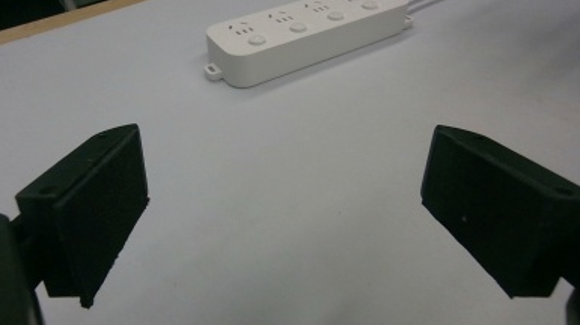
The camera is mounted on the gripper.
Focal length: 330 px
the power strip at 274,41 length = 0.199 meters
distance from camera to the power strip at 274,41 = 0.277 meters
